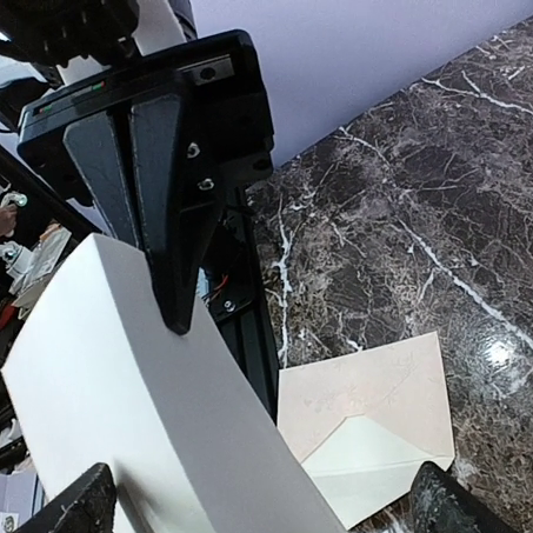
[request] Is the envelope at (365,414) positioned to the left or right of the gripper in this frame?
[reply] Right, I think.
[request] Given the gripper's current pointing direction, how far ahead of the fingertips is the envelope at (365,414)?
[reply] 180 mm more.
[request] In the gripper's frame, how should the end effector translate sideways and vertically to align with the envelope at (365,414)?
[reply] Go 86 mm to the right and 151 mm down.
